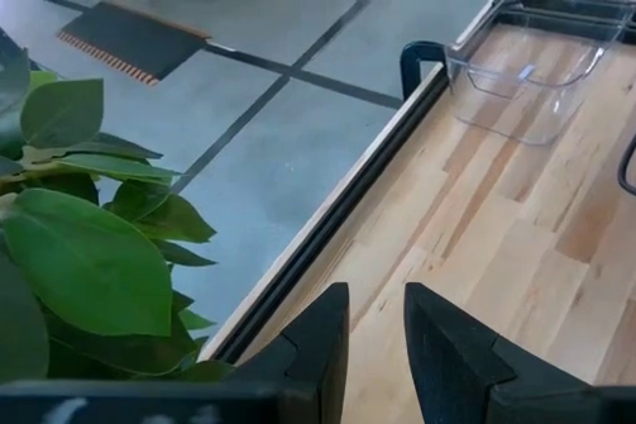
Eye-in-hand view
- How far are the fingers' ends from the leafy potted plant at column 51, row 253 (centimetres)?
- 8.1 centimetres
